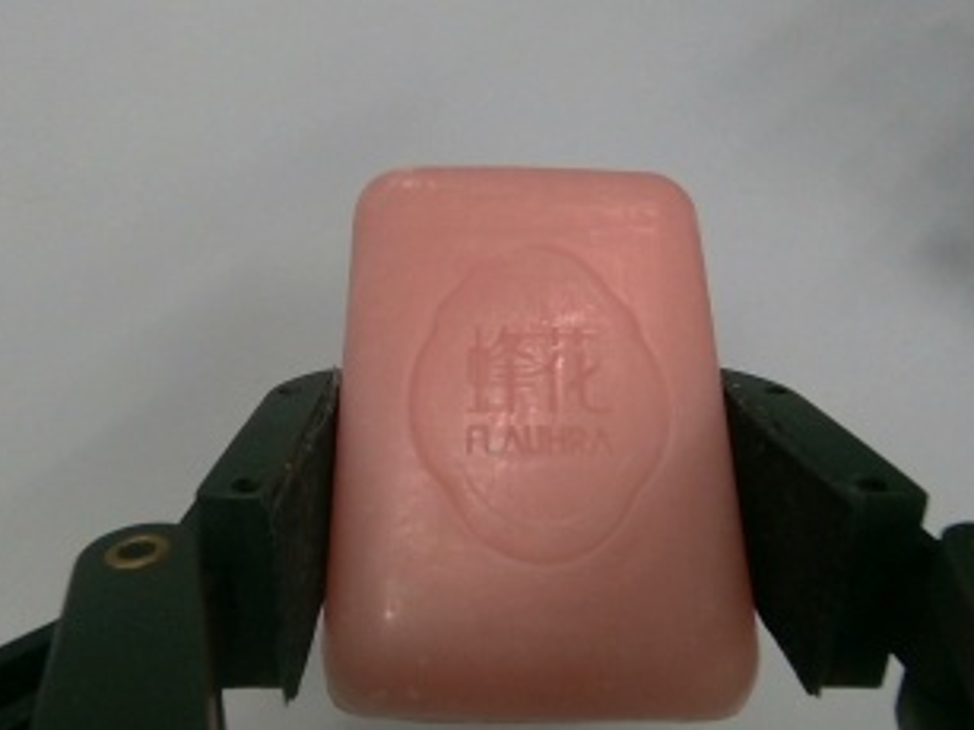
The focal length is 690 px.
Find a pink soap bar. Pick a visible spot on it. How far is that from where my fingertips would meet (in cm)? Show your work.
Where the fingertips would meet: pixel (509, 427), depth ≈ 11.4 cm
Pink soap bar: pixel (540, 579), depth ≈ 7.6 cm
Forward = object depth − fingertip depth = 7.6 − 11.4 = -3.8 cm
Right of the fingertips ≈ 0.0 cm
Down from the fingertips ≈ 1.4 cm
Total distance = √(forward² + right² + down²) = √((-3.8)² + 0.0² + 1.4²) = 4.0 cm
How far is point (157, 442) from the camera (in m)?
0.164
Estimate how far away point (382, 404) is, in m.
0.082
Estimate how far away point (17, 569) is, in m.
0.150
